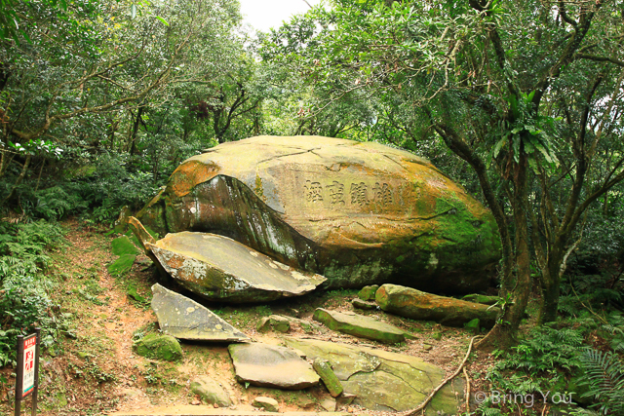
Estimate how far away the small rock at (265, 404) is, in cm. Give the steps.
Edges: (253, 401), (278, 406)
Real span: about 36.2 cm
Span in the image = sqrt((278 - 253)^2 + (406 - 401)^2) = 25 px
Focal length: about 390 px
Depth = focal length * real span / span in the image = 390 * 36.2 / 25 = 564.7 cm
